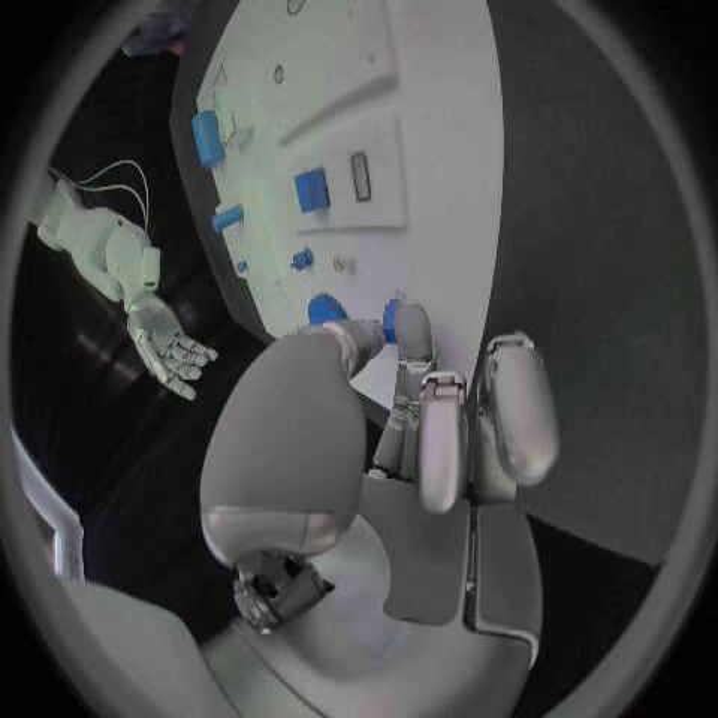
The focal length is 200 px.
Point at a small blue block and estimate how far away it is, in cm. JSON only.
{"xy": [313, 193], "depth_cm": 12.0}
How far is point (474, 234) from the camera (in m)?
0.092
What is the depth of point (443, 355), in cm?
14.9
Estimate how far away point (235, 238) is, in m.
0.261
